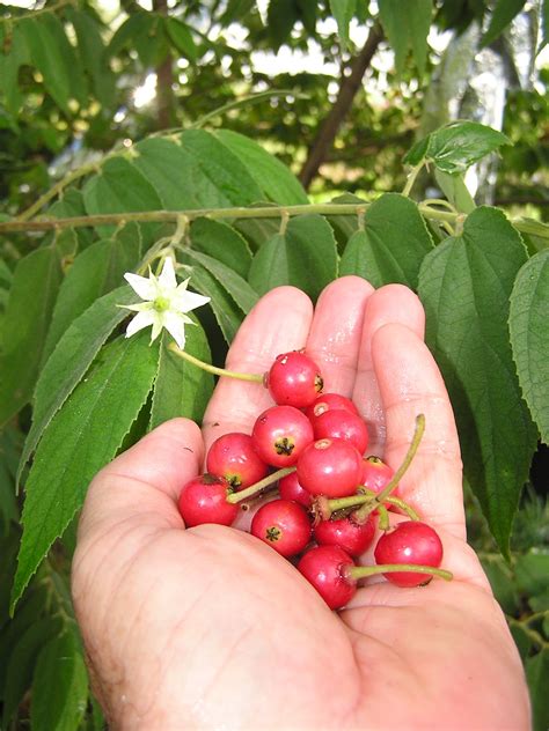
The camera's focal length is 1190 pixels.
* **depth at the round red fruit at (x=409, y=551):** 26 cm
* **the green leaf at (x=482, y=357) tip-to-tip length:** 8 cm
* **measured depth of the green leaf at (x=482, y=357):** 29 cm
